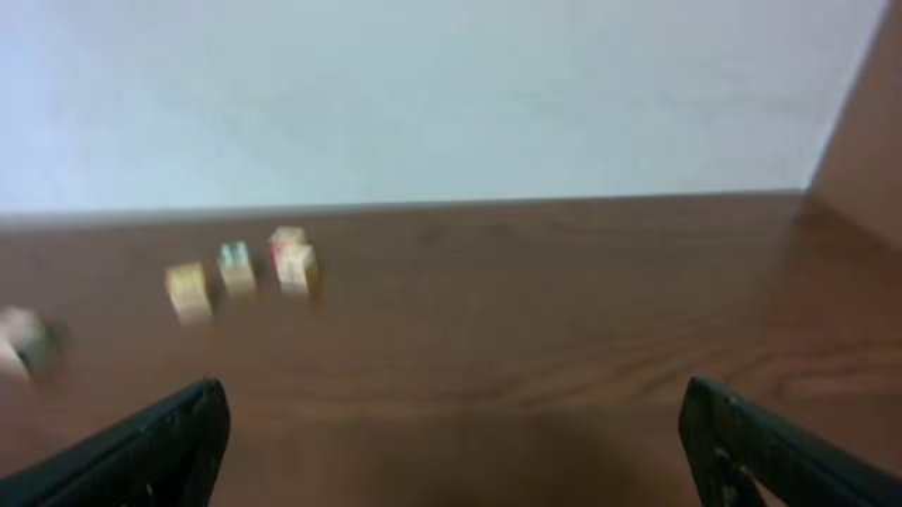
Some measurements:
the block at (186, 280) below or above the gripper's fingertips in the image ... Above
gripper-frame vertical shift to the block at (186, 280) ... Down: 13.1 cm
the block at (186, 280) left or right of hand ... Left
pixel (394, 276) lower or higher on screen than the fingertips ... Higher
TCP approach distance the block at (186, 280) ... 30.3 cm
